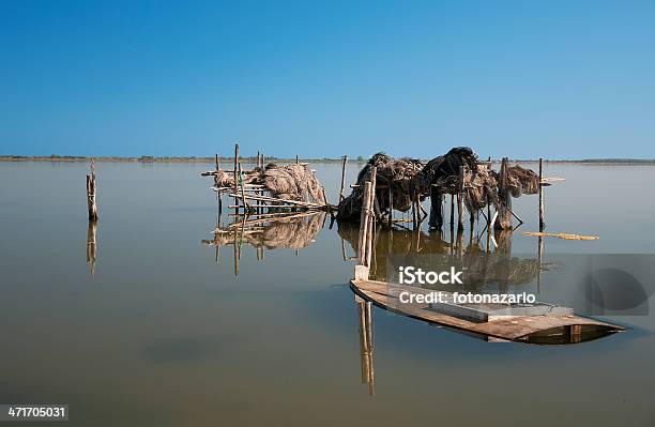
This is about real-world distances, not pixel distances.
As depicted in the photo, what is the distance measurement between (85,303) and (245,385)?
15.4 ft

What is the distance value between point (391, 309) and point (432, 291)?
3.32 ft

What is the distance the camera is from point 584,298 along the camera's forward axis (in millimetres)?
11023

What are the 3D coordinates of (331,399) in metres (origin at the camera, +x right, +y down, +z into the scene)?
(0.04, 1.98, 6.32)

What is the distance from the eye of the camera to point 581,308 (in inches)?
399

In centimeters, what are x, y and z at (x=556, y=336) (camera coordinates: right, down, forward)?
(308, 166, 799)

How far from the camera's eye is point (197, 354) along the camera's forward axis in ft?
25.1

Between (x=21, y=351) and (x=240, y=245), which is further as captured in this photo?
(x=240, y=245)

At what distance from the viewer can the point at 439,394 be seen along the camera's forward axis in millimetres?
6406

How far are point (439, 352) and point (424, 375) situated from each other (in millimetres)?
729

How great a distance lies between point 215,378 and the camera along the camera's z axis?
6832 mm

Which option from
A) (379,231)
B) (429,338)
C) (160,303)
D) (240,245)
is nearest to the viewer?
(429,338)

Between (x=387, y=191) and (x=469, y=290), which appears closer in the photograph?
(x=469, y=290)

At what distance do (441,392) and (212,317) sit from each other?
4314 millimetres

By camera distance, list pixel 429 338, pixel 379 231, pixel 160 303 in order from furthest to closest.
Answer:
pixel 379 231
pixel 160 303
pixel 429 338

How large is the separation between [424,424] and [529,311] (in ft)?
11.0

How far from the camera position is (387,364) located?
24.1ft

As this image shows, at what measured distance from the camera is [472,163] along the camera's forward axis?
1903 cm

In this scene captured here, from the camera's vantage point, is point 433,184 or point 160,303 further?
point 433,184

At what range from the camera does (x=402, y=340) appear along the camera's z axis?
8.14m

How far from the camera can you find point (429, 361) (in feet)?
24.1

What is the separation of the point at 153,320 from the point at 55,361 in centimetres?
201

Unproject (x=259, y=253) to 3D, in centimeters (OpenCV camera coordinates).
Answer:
(-184, 107, 1606)
